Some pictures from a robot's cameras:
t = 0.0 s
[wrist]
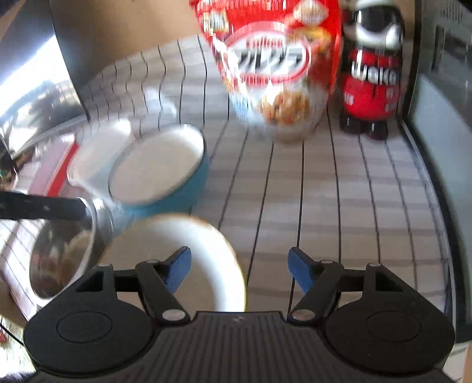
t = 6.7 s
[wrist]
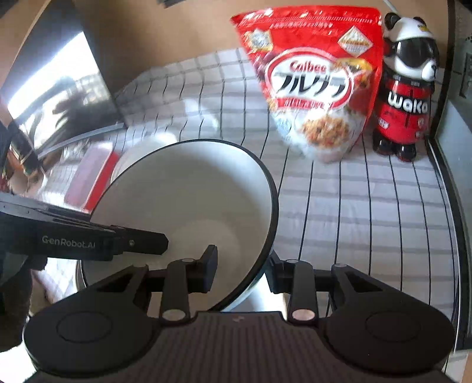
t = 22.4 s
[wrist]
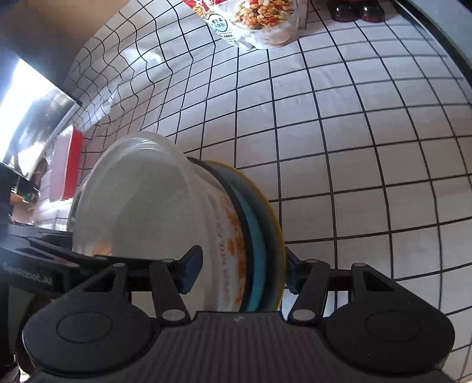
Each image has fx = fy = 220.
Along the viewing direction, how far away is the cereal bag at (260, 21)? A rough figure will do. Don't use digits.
Twenty-two centimetres.
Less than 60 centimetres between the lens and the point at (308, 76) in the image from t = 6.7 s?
Yep.
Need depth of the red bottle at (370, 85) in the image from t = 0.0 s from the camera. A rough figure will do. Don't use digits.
Twenty-three centimetres.
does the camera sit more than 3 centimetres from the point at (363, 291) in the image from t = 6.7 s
Yep.
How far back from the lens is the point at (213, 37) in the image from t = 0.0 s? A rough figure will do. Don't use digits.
Twenty-eight centimetres.
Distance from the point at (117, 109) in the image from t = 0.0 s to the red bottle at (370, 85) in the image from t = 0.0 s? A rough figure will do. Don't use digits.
Fifty-four centimetres.
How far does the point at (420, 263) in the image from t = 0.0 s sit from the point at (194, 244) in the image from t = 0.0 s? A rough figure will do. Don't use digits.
Twenty-five centimetres.
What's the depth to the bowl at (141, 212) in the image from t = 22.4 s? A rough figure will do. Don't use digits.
Sixteen centimetres.
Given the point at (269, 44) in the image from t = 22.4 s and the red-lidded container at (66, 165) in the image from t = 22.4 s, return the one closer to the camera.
The point at (269, 44) in the image from t = 22.4 s.
